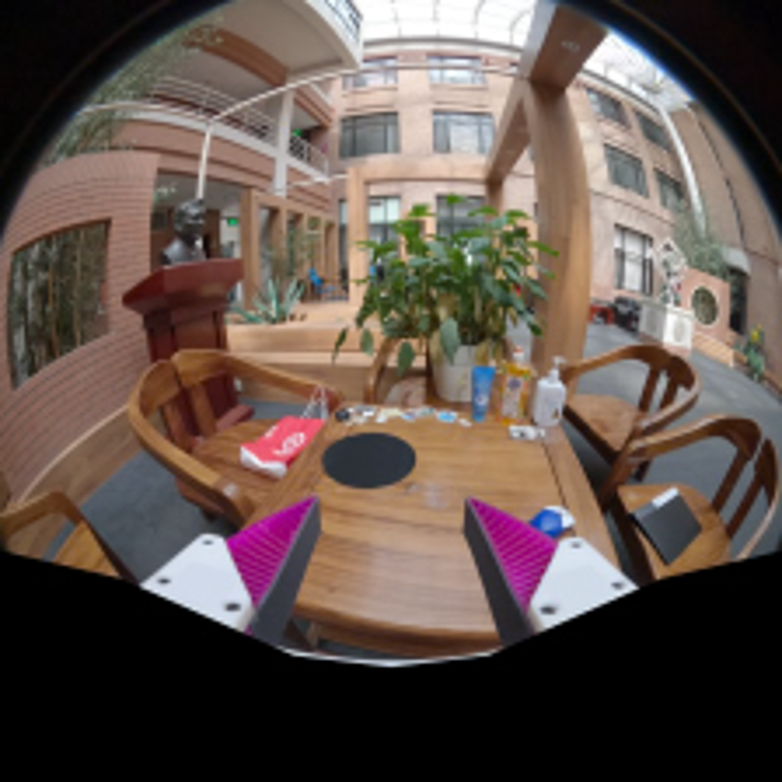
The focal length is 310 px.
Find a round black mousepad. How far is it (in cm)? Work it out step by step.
Pixel: (371, 459)
Endpoints: (322, 460), (413, 460)
Apparent span = 413 - 322 = 91 px
True span: about 20.8 cm
Depth = focal length * true span / apparent span = 310 * 20.8 / 91 = 70.9 cm
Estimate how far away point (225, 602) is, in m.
0.061
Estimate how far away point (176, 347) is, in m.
1.316
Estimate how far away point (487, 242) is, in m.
0.986
